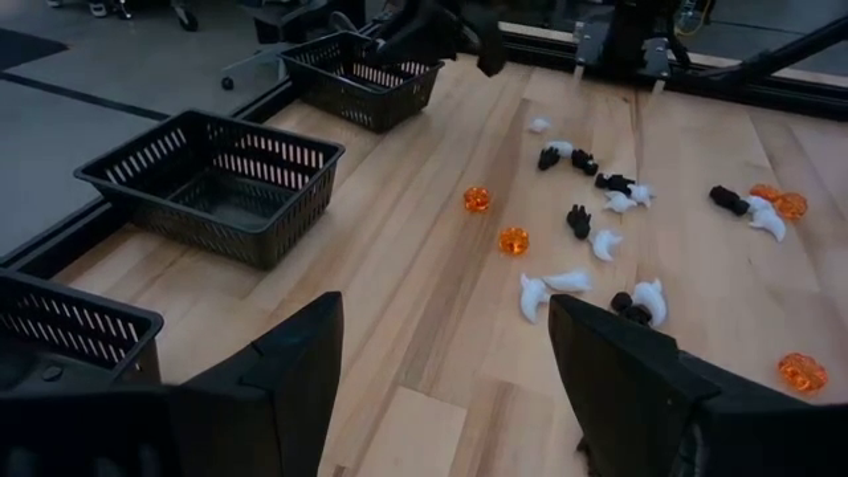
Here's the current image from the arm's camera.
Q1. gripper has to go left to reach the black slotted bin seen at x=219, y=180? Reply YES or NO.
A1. YES

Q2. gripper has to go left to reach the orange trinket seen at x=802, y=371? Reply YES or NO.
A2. NO

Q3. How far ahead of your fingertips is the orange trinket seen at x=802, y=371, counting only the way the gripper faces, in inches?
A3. That'd be 5 in.

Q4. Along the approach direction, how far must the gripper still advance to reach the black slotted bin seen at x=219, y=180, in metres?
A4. Still 0.28 m.

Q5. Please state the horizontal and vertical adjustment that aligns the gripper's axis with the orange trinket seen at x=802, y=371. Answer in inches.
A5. It's 9 in to the right and 4 in down.

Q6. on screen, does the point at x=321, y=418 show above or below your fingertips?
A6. In the camera image, the point at x=321, y=418 is below the fingertips.

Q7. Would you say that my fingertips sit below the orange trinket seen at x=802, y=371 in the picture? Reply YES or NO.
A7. NO.

